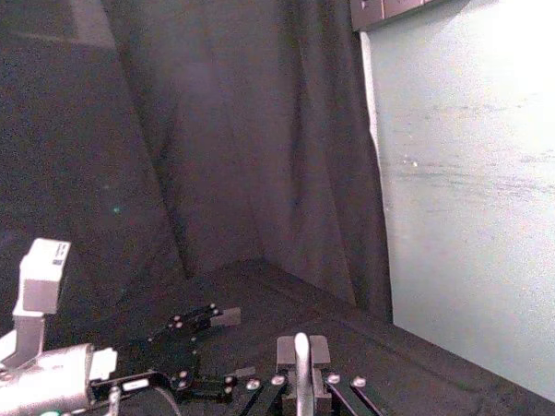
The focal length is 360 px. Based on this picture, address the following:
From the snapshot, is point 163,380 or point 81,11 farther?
point 81,11

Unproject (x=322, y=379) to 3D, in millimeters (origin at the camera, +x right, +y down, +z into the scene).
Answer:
(17, 66, 138)

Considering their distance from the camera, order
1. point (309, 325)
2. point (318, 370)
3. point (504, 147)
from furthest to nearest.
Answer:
point (504, 147) > point (309, 325) > point (318, 370)

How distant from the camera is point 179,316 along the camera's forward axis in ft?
1.31

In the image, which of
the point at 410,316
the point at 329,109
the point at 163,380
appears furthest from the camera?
the point at 410,316

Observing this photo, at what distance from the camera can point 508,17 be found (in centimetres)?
57.8

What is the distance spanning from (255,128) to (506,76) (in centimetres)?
48.7

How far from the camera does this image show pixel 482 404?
14.96 inches

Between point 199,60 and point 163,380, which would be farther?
point 199,60

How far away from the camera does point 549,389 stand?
68.3cm

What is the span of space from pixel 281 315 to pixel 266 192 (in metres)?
0.34

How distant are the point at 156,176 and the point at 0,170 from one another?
26.7 centimetres

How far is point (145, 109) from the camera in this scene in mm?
723

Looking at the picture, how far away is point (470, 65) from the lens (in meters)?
0.65

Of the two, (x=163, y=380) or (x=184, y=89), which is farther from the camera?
(x=184, y=89)

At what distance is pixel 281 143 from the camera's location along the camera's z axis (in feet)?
2.78

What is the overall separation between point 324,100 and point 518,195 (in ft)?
1.44

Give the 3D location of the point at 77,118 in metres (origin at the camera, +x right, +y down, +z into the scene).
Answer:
(-0.372, -0.167, 0.672)

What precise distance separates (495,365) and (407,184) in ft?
1.40

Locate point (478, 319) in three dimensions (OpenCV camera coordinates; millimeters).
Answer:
(428, 237, 764)

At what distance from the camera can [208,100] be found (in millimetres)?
774

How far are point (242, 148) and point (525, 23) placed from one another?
556 millimetres

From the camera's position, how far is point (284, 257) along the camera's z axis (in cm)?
92.1
